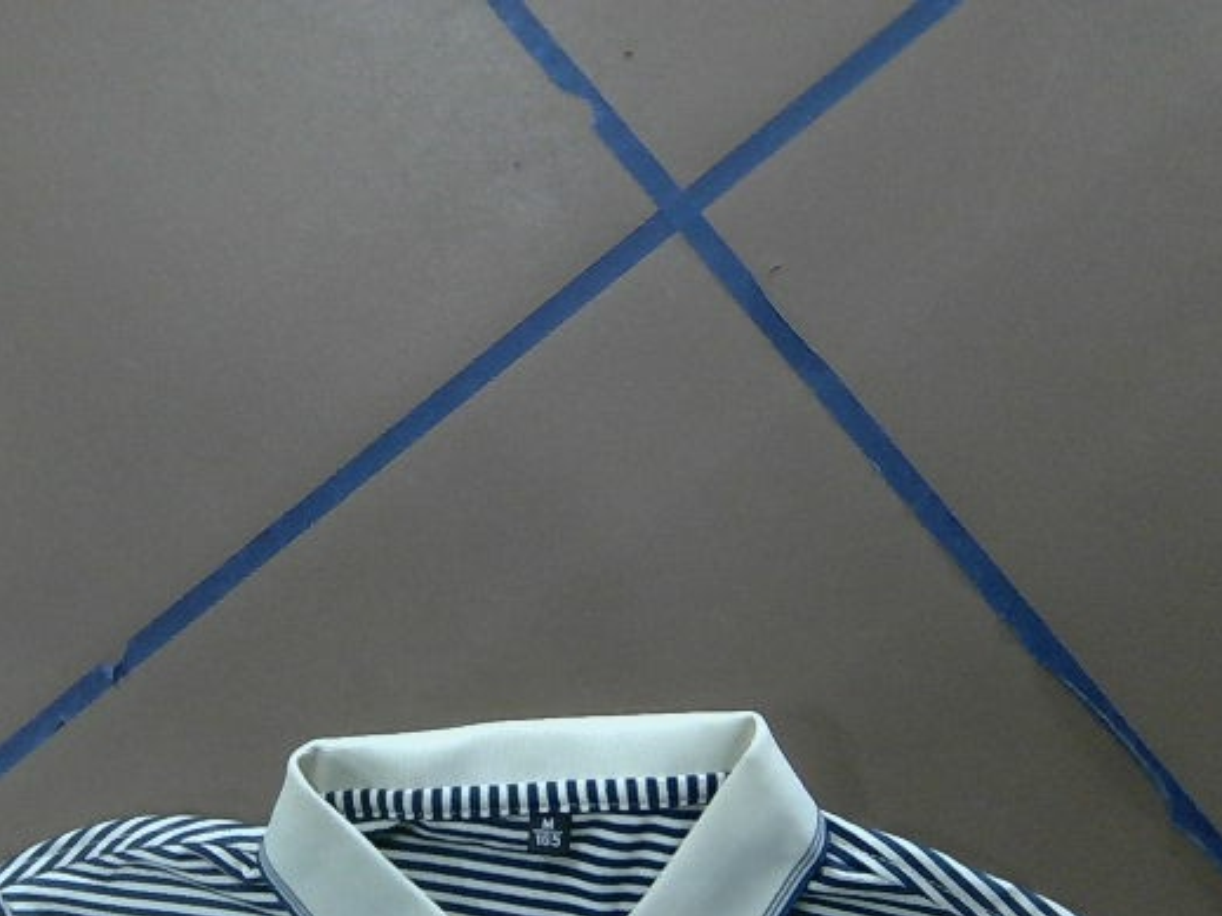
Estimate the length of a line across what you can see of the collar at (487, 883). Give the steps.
Actual size ≈ 17.5 cm
Edge pixels: (274, 883), (804, 883)
Apparent size = 804 - 274 = 530 px
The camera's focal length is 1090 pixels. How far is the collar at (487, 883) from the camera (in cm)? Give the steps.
Depth = focal length × actual size / apparent size = 1090 × 17.5 / 530 = 36.0 cm
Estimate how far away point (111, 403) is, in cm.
41.7
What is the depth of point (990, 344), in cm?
36.4
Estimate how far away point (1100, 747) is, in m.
0.351
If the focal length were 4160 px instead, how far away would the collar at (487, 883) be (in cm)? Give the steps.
Depth = focal length × actual size / apparent size = 4160 × 17.5 / 530 = 137.4 cm
